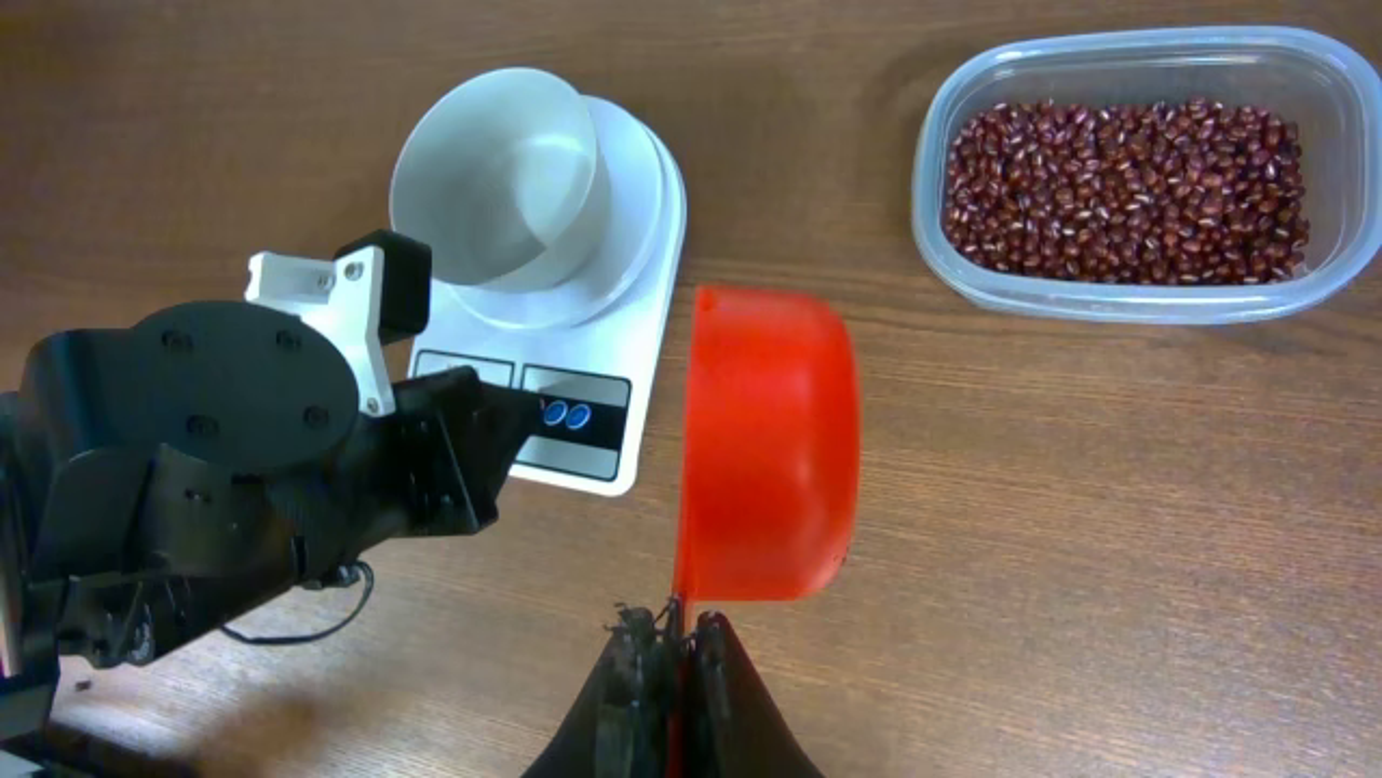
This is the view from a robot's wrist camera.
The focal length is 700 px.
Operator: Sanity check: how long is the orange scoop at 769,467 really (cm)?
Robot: 4.5 centimetres
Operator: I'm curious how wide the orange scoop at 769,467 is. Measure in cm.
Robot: 2.5 centimetres
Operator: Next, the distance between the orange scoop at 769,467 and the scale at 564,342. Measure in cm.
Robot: 30.9 centimetres
